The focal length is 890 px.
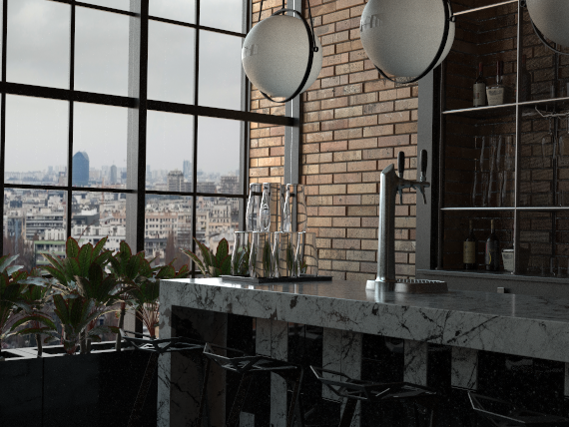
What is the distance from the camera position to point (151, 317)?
520 cm

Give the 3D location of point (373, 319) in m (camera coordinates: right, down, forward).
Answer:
(0.28, 0.33, 2.75)

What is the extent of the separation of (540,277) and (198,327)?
5.84 ft

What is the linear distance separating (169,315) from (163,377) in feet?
0.87

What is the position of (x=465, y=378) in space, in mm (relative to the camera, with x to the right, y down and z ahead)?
(562, 513, 2707)

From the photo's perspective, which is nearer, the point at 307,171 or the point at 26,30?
the point at 26,30

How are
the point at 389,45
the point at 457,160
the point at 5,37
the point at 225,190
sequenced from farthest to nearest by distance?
the point at 225,190 → the point at 457,160 → the point at 5,37 → the point at 389,45

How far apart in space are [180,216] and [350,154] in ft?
3.83

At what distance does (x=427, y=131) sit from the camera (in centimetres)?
521

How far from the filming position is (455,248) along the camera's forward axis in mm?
5313

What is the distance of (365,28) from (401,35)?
15 centimetres

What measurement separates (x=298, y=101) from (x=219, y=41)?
2.30 ft

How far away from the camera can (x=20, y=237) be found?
5057mm

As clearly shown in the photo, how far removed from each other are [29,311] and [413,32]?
95.0 inches

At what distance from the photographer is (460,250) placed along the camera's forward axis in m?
5.35

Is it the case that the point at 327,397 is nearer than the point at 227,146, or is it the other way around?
the point at 327,397

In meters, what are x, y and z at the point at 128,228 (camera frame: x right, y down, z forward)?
(-0.94, 0.09, 5.45)

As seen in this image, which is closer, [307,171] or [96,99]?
[96,99]

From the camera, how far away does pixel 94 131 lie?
532 cm

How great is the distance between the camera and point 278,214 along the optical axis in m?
3.74

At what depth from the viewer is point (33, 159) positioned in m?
5.10

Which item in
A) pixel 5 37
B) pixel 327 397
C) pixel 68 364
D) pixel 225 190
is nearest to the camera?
pixel 327 397

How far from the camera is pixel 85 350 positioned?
483 centimetres
